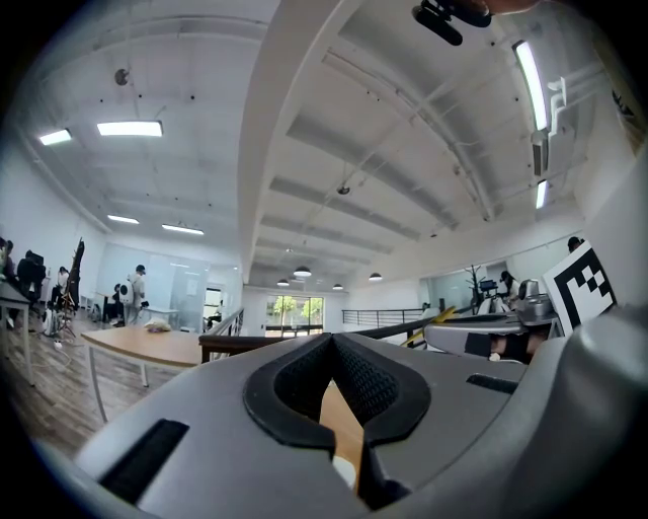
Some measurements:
farther target (the point at 186,298, the point at 455,187): point at 186,298
the point at 281,170 distance from lens (meters): 2.75
the point at 215,177 range from camera (meters): 2.65
the point at 447,176 camera range (meters): 2.46
true distance the point at 447,176 to the point at 200,295 (meters): 6.99
depth of the point at 416,258 (meters): 5.25
the point at 200,295 depth (from camera) (meters): 3.79
